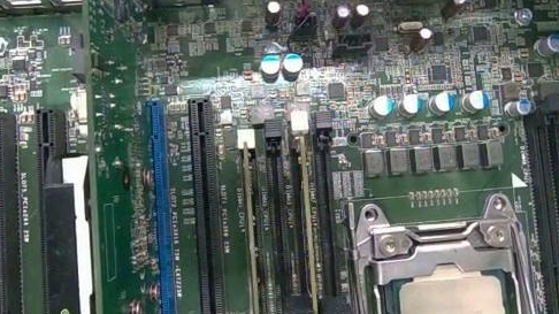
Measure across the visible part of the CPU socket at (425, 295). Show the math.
True size ≈ 7.5 cm
Endpoints: (354, 301), (531, 288)
Size in pixels = √((531 - 354)² + (301 - 288)²) = 177 px
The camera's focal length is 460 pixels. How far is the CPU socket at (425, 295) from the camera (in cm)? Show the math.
Depth = focal length · true size / size in pixels = 460 · 7.5 / 177 = 19.5 cm
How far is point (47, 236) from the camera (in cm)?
11.8
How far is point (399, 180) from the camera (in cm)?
19.4
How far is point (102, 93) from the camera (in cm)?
12.8
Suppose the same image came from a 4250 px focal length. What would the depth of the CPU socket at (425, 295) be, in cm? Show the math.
Depth = focal length · true size / size in pixels = 4250 · 7.5 / 177 = 180.1 cm
